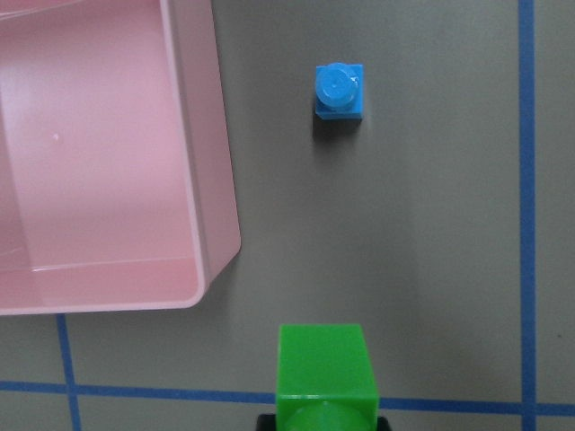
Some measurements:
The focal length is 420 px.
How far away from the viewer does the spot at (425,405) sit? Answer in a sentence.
I'd say 12.8in.
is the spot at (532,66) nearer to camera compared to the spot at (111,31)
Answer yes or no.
yes
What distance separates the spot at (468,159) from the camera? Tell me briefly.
Roughly 11.8in from the viewpoint.
